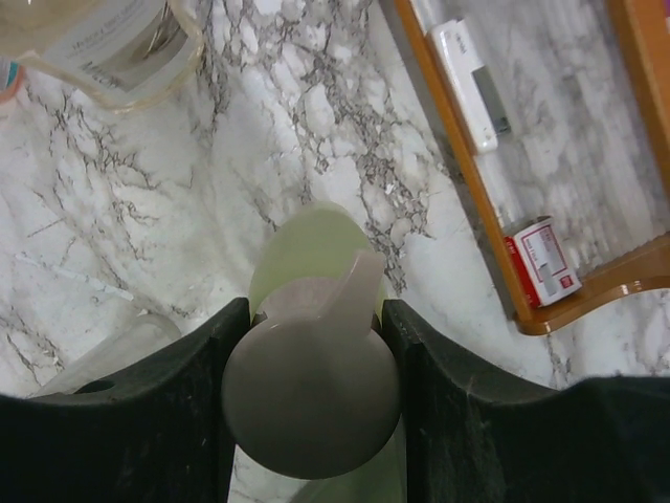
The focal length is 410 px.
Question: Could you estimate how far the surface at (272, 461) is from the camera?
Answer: About 10.6 centimeters.

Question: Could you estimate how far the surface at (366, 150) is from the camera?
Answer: About 33.5 centimeters.

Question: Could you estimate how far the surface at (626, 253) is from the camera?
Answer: About 37.6 centimeters.

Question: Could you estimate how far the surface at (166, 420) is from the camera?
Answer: About 7.4 centimeters.

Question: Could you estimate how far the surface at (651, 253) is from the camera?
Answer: About 35.7 centimeters.

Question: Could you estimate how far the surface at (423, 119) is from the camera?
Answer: About 33.8 centimeters.

